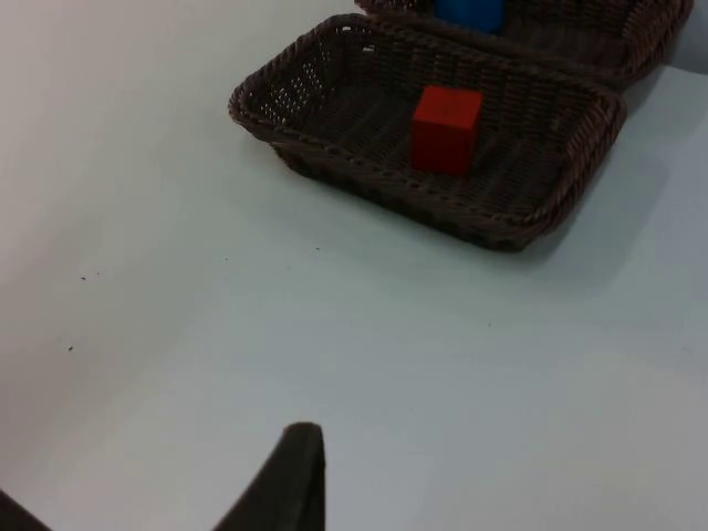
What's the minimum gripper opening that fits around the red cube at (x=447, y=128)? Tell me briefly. Somewhere near 5.2 centimeters.
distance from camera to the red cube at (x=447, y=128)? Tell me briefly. Around 53.3 centimeters.
